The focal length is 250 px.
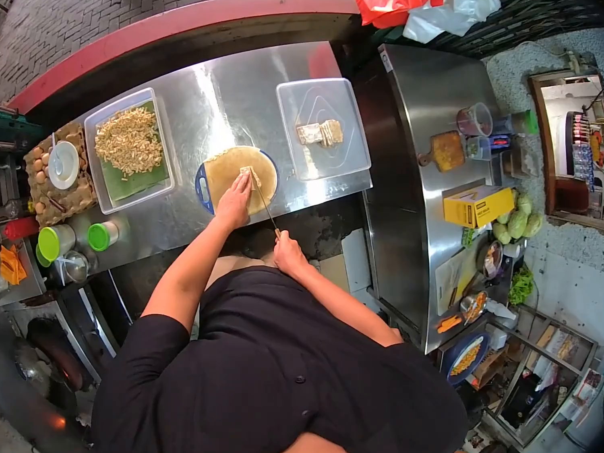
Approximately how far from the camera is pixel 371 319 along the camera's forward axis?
49.2 centimetres

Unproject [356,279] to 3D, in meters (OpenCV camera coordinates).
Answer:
(0.407, 0.394, 1.777)

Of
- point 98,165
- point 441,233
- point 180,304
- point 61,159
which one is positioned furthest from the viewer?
point 441,233

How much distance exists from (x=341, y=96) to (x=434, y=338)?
4.053ft

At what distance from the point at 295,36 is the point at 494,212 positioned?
1188 millimetres

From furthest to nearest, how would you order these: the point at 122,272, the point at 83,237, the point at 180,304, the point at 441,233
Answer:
the point at 122,272, the point at 441,233, the point at 83,237, the point at 180,304

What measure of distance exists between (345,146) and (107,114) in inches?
33.60

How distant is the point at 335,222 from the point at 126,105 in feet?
4.601

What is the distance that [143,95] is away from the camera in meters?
0.623

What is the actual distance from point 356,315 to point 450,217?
2.286 feet

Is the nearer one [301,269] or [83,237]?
[301,269]

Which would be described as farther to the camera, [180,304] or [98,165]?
[98,165]

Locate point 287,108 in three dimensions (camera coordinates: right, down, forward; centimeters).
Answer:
(-4.1, -38.8, 75.0)

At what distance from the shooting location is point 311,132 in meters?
0.747

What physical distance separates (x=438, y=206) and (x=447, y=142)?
277 millimetres

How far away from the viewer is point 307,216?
5.254 ft

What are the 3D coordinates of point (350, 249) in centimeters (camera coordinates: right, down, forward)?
(34.5, 16.3, 172.0)

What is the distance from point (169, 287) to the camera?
0.363m

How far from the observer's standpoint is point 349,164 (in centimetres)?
83.9

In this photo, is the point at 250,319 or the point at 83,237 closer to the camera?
the point at 250,319

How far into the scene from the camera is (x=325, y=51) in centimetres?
77.7

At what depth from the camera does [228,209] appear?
634mm

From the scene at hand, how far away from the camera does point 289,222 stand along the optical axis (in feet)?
5.204
